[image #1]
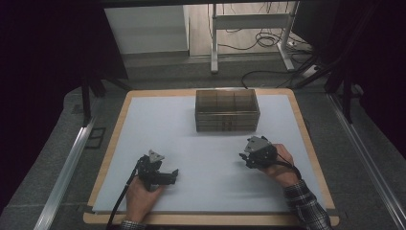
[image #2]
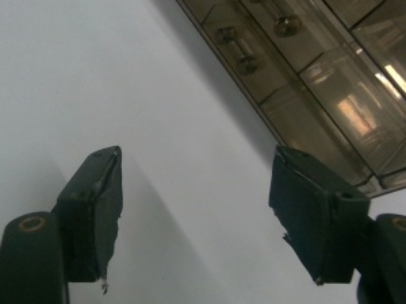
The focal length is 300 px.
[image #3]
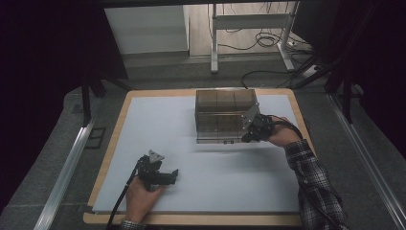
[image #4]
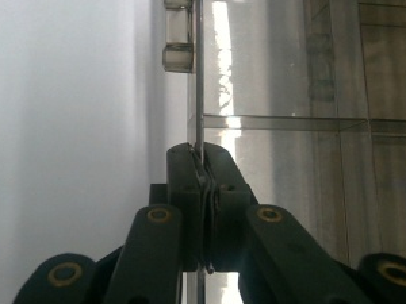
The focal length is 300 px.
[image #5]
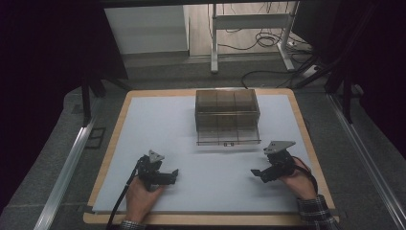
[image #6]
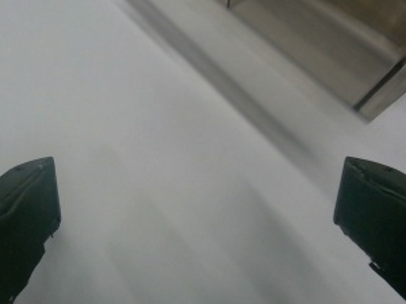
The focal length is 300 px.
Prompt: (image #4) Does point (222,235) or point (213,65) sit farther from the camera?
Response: The farther one is point (213,65).

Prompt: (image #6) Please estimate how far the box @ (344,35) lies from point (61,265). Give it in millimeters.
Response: My estimate is 188 millimetres.

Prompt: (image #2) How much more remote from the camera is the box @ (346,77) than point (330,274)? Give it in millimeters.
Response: Close to 84 millimetres.

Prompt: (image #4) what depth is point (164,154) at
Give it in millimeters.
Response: I'd estimate 159 millimetres.

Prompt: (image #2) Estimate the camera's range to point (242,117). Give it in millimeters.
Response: Roughly 198 millimetres from the viewpoint.

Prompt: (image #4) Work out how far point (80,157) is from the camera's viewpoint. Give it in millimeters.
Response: Close to 151 millimetres.

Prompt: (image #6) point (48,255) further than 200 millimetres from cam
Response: nope

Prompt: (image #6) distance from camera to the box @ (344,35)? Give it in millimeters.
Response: Close to 176 millimetres.

